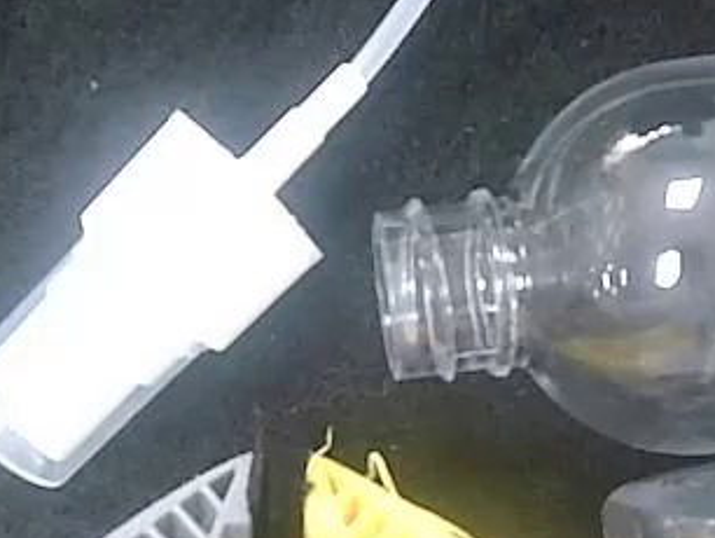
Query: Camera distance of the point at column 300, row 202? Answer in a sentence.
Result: In this image, the depth of the point at column 300, row 202 is roughly 14.3 centimetres.
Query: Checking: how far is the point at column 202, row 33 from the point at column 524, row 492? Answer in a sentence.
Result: As the crow flies, the point at column 202, row 33 to the point at column 524, row 492 is 7.5 centimetres.
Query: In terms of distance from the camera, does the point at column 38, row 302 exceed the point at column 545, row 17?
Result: No.
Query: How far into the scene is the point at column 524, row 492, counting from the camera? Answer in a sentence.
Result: The depth of the point at column 524, row 492 is 13.8 centimetres.
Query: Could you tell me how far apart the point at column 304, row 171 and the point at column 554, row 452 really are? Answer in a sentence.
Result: In the real scene, the point at column 304, row 171 and the point at column 554, row 452 are separated by 5.0 centimetres, point to point.
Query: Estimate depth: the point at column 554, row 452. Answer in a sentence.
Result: In camera coordinates, the point at column 554, row 452 has a depth of 13.9 centimetres.
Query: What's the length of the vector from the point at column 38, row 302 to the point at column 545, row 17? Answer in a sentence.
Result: The distance separating the point at column 38, row 302 and the point at column 545, row 17 is roughly 7.7 centimetres.
